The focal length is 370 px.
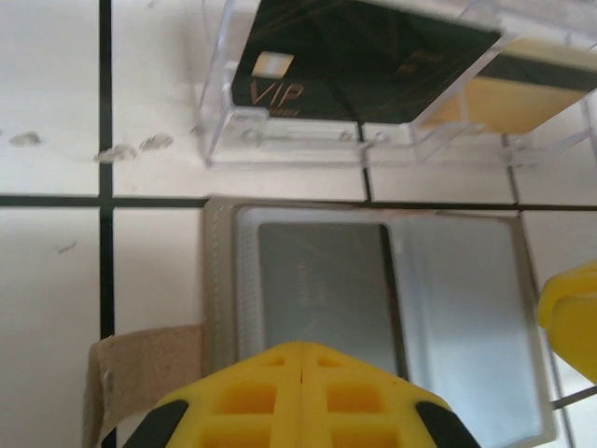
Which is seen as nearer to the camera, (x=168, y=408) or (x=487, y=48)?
(x=168, y=408)

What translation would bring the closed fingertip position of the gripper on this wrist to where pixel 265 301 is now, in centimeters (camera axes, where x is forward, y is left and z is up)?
(2.4, 1.1, 1.0)

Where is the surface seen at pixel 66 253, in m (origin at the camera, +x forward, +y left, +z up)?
(0.104, 0.066, -0.008)

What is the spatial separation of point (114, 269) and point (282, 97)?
0.257 ft

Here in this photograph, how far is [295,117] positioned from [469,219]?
0.09m

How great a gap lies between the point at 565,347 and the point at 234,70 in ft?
0.39

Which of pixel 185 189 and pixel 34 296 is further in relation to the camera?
pixel 185 189

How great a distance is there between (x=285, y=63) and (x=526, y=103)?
5.11 inches

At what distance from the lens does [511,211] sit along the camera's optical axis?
196 millimetres

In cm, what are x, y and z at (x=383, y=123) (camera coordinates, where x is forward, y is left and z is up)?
(16.6, -3.9, 4.6)

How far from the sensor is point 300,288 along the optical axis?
0.405ft

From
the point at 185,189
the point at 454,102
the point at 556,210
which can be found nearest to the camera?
the point at 185,189

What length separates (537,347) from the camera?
173mm

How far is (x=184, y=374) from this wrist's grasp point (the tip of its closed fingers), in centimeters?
4.0

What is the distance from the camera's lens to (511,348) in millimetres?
162

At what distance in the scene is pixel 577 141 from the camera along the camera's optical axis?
23.8 centimetres

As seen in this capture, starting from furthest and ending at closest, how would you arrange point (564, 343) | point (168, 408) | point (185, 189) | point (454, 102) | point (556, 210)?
point (556, 210)
point (454, 102)
point (185, 189)
point (564, 343)
point (168, 408)

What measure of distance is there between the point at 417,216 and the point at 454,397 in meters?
0.07

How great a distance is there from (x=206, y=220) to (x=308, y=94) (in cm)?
5.7

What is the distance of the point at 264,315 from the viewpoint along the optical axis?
117mm

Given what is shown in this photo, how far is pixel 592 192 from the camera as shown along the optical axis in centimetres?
23.6

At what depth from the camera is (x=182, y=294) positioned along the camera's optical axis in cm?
11.6

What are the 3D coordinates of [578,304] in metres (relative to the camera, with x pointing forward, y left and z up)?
(0.090, -0.069, -0.019)

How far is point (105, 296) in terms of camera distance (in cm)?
10.6

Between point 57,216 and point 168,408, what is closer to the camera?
point 168,408

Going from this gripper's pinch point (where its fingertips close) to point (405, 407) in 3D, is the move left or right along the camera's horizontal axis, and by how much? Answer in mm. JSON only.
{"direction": "right", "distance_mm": 17}

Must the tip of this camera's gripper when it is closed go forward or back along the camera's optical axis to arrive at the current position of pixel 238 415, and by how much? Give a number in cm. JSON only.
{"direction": "back", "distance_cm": 3.4}
